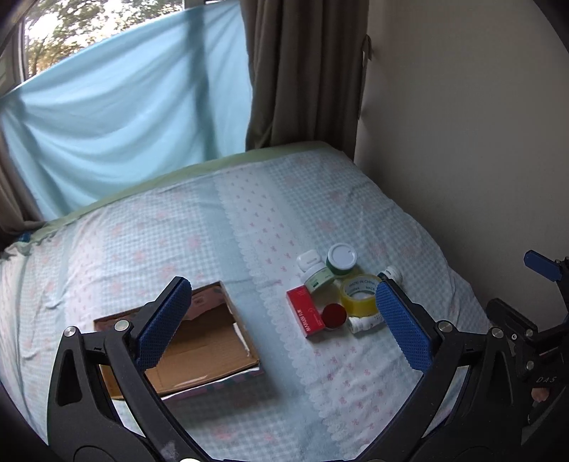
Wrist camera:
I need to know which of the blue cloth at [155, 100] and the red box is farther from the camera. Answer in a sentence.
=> Of the blue cloth at [155, 100] and the red box, the one with the larger depth is the blue cloth.
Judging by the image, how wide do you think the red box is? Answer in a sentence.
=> The red box measures 4 centimeters across.
